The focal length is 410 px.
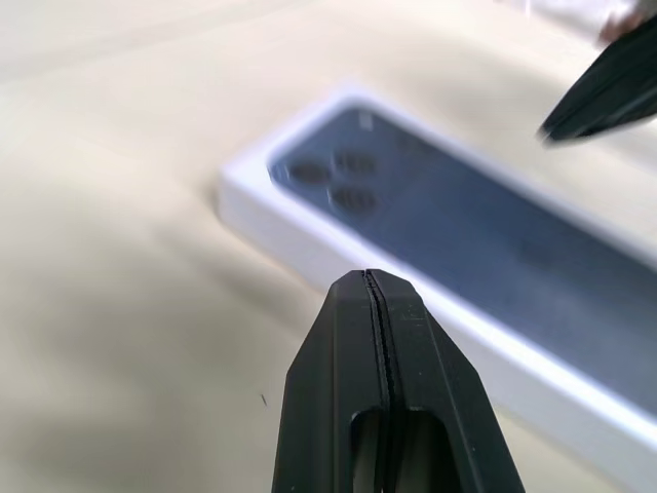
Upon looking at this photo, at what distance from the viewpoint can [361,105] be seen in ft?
0.55

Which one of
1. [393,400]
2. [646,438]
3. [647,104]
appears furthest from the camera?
[647,104]

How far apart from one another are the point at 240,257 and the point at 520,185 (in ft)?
0.37

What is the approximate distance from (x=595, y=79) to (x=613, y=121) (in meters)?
0.02

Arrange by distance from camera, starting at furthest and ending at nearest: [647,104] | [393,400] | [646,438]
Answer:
[647,104] > [646,438] > [393,400]

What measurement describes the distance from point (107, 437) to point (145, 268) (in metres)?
0.05

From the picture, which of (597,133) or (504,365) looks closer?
(504,365)

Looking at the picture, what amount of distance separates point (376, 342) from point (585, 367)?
8.4 centimetres

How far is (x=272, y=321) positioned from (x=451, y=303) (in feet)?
0.18

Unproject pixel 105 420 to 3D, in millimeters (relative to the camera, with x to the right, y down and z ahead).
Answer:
(-60, 46, 108)

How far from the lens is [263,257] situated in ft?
0.46

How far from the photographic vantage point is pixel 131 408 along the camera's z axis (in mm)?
110

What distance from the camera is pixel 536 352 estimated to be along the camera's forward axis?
11.3 cm

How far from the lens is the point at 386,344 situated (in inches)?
2.59

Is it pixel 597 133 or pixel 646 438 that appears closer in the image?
pixel 646 438

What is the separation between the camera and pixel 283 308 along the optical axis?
0.13 meters

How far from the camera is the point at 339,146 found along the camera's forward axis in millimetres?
148

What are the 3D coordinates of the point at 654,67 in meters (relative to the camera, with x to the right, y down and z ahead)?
(0.119, -0.066, 0.146)

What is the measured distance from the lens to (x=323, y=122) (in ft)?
0.50

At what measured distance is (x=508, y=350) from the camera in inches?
4.36

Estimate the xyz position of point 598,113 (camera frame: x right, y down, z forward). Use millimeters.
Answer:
(102, -51, 150)

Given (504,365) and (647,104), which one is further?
(647,104)

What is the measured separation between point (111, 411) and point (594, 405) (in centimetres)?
13.1
